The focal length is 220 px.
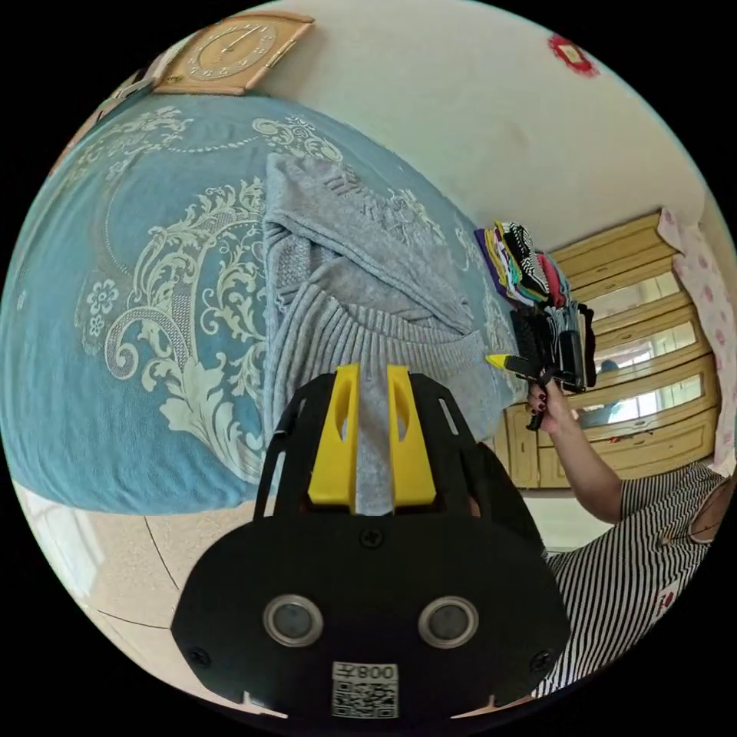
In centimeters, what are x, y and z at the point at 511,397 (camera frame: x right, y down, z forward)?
(50.0, 8.3, 66.8)

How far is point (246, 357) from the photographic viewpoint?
0.19 meters

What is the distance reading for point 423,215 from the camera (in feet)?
1.87

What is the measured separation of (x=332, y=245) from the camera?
0.26 meters

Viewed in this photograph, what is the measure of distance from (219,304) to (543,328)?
3.756 feet

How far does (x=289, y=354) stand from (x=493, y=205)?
54.24 inches

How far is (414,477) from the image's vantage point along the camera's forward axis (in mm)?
67

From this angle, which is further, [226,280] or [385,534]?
[226,280]

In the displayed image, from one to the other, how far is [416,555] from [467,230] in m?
1.24

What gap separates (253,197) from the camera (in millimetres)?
221

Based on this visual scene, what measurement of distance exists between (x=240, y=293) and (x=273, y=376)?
4.02 inches

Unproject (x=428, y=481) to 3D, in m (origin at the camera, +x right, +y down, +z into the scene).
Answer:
(0.019, 0.036, 0.065)

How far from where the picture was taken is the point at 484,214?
948mm

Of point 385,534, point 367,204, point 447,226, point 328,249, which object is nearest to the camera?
point 385,534

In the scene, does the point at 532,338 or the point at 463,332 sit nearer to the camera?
the point at 463,332

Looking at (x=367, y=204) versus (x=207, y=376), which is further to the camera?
(x=367, y=204)

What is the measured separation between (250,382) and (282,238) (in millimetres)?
183

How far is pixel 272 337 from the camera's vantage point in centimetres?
20.0

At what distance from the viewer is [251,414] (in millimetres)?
180

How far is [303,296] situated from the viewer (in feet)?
0.69

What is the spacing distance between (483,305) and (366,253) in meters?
0.57

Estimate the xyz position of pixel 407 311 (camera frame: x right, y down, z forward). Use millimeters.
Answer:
(59, -102, 340)

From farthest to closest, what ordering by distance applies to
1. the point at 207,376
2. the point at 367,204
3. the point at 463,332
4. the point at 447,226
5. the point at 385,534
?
the point at 447,226 → the point at 463,332 → the point at 367,204 → the point at 207,376 → the point at 385,534
